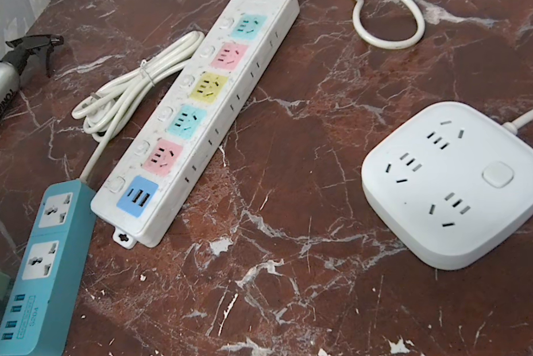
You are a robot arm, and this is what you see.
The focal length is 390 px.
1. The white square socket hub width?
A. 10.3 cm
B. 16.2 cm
A.
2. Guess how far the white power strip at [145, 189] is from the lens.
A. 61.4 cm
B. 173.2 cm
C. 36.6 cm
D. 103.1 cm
C.
